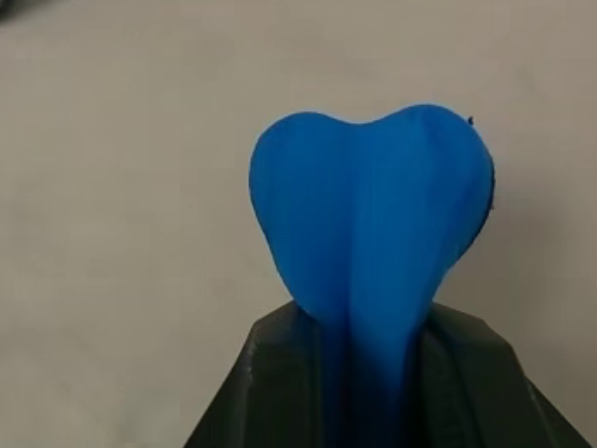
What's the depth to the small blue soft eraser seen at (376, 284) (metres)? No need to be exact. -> 0.08 m.
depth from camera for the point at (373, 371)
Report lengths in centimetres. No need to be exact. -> 8 cm.
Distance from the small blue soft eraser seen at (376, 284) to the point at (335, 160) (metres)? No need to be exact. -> 0.02 m.
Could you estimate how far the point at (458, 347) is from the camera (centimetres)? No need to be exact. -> 7 cm.
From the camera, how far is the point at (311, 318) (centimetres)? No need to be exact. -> 8 cm.
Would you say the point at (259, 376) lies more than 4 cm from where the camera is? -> Yes.
